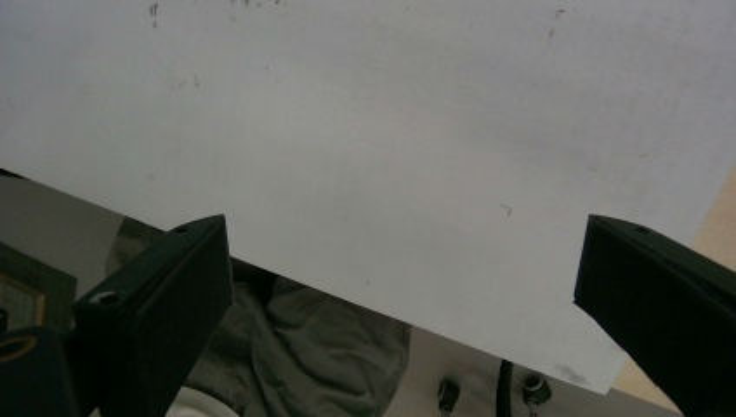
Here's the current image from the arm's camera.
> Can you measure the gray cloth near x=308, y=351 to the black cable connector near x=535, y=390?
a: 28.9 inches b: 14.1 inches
a
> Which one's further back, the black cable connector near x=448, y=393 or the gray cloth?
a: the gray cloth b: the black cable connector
b
